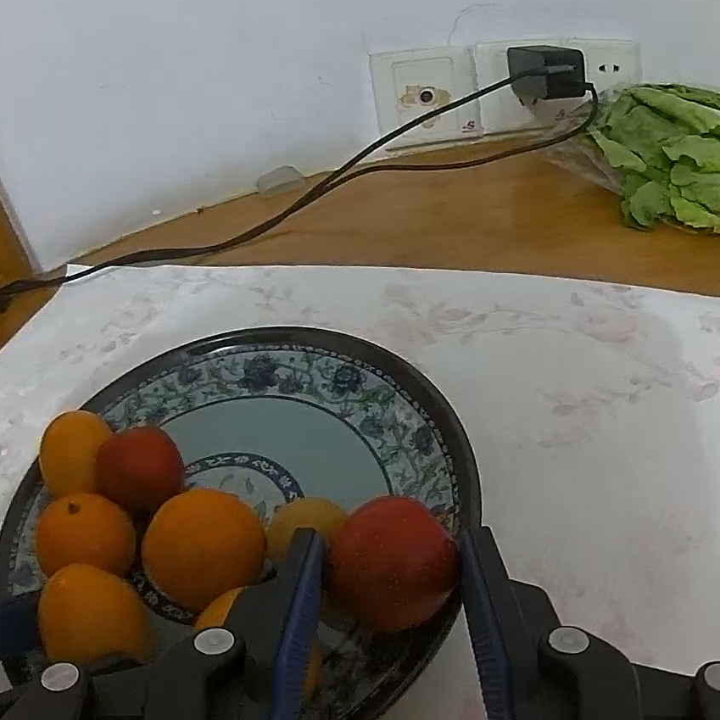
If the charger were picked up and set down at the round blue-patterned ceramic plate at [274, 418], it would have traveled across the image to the left.
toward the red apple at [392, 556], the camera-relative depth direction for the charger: closer
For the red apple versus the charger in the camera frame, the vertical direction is down.
